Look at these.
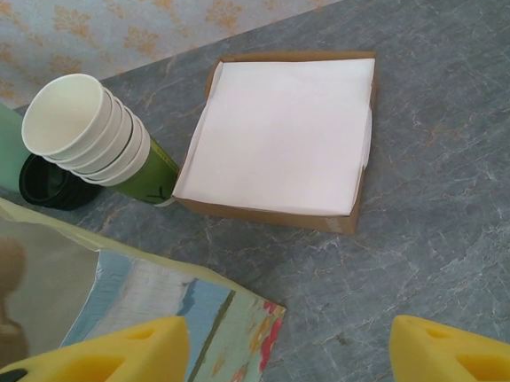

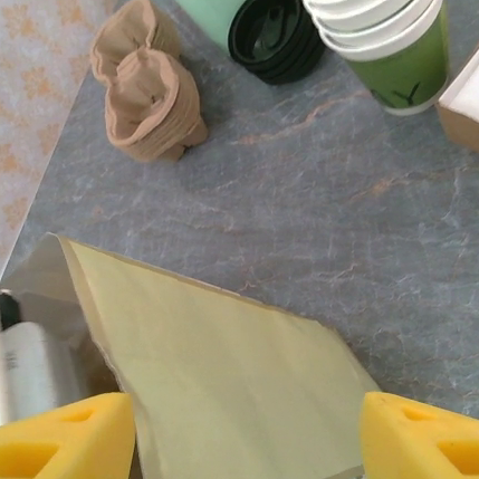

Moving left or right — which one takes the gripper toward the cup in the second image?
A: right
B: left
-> A
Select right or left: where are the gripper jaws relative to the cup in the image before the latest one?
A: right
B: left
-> A
